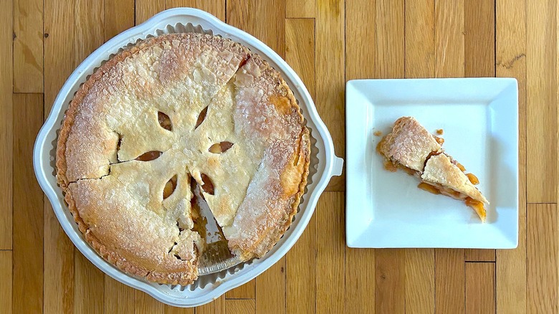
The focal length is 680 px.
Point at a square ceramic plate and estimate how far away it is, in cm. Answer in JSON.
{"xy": [464, 141], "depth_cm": 85.7}
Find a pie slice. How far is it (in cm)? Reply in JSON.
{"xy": [430, 163], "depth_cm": 82.6}
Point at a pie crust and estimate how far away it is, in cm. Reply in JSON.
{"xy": [180, 151], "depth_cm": 76.1}
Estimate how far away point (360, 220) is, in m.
0.849
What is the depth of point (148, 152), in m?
0.775
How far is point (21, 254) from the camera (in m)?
0.860
